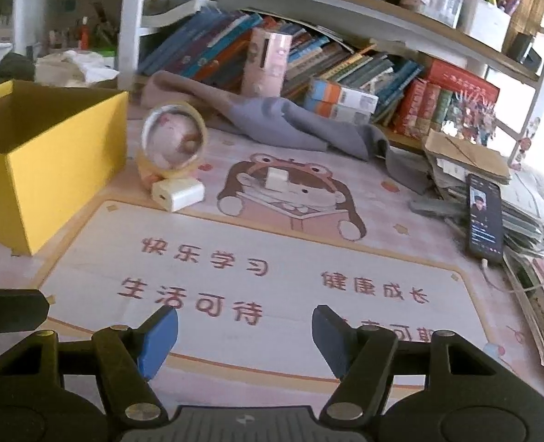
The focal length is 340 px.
Determine whether the spot at pixel 320,286 is located at a distance greater than 20 inches from the camera.
Answer: no
How much distance lies between the spot at pixel 82,230 and the spot at pixel 322,189, point to point?
Answer: about 14 inches
how far away is the spot at pixel 454,271 from the camera in this shot
Answer: about 17 inches
Distance of the spot at pixel 82,230 from the lens?
Answer: about 13 inches
The spot at pixel 506,337 — depth?
Answer: about 14 inches
does the spot at pixel 322,189 exceed 40 inches in distance from the camera
Answer: no
Tell me the distance between the spot at pixel 271,370 and the spot at pixel 506,337.
Answer: about 12 inches
